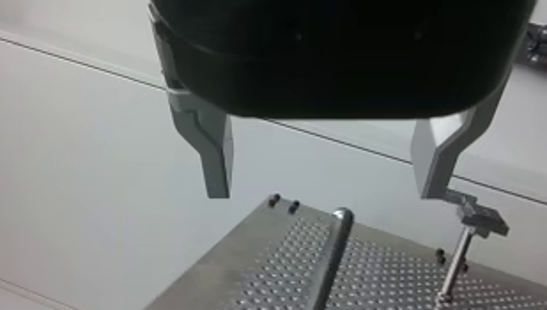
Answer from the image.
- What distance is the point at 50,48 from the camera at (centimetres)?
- 137 cm or so.
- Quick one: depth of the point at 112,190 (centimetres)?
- I'd estimate 138 cm.
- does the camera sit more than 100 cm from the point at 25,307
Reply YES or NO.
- YES
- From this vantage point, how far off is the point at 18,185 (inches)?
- 57 in or so.
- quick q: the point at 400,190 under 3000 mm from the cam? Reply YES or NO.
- YES
